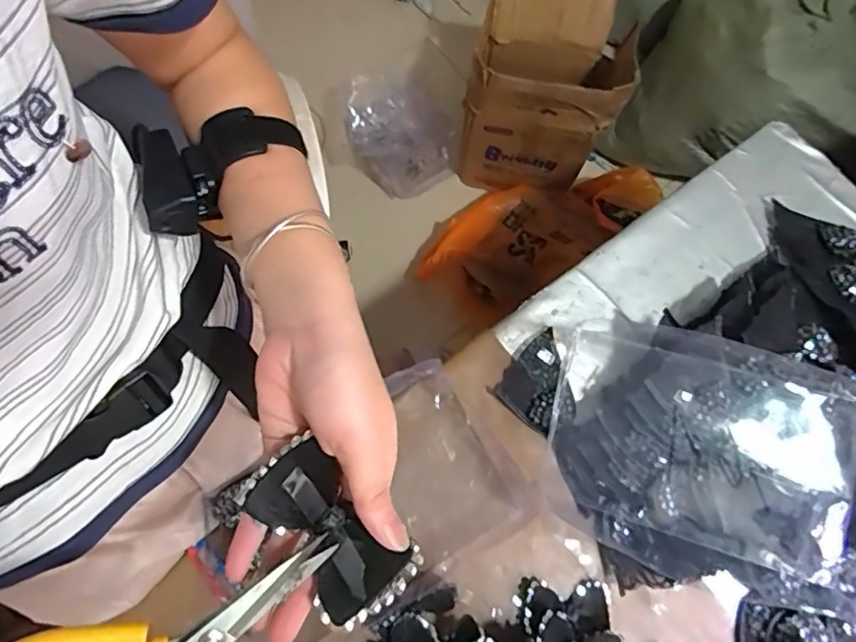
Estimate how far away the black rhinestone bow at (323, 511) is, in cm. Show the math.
Opposite edges: (258, 466), (378, 600)
Actual span: about 9.1 cm
Span in the image = sqrt((378 - 258)^2 + (600 - 466)^2) = 180 px
Focal length: about 550 px
Depth = focal length * actual span / span in the image = 550 * 9.1 / 180 = 27.8 cm
